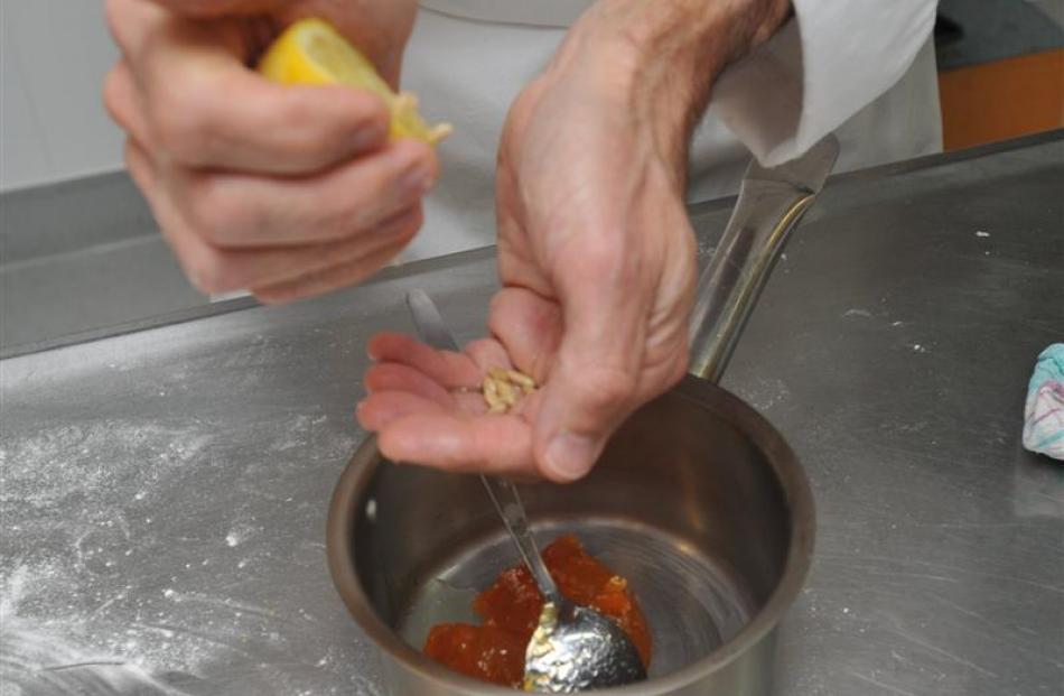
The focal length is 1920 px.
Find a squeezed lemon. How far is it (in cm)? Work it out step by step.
Pixel: (342, 67)
Edge pixels: (277, 38), (447, 135)
Apparent size = √((447 − 277)² + (135 − 38)²) = 196 px
True size ≈ 5.8 cm
Distance = focal length × true size / apparent size = 1920 × 5.8 / 196 = 56.8 cm
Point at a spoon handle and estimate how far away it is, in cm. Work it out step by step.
Pixel: (492, 484)
Edge pixels: (416, 289), (557, 603)
Apparent size = √((557 − 416)² + (603 − 289)²) = 344 px
True size ≈ 12.1 cm
Distance = focal length × true size / apparent size = 1920 × 12.1 / 344 = 67.5 cm
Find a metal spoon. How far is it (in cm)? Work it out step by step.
Pixel: (561, 620)
Edge pixels: (413, 290), (595, 687)
Apparent size = √((595 − 413)² + (687 − 290)²) = 437 px
True size ≈ 14.8 cm
Distance = focal length × true size / apparent size = 1920 × 14.8 / 437 = 65.0 cm
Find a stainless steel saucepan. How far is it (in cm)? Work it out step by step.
Pixel: (627, 513)
Edge pixels: (385, 657), (833, 159)
Apparent size = √((833 − 385)² + (657 − 159)²) = 670 px
True size ≈ 24.4 cm
Distance = focal length × true size / apparent size = 1920 × 24.4 / 670 = 69.9 cm
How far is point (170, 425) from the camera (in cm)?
80.4
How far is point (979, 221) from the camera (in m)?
0.895
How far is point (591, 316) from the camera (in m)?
0.609
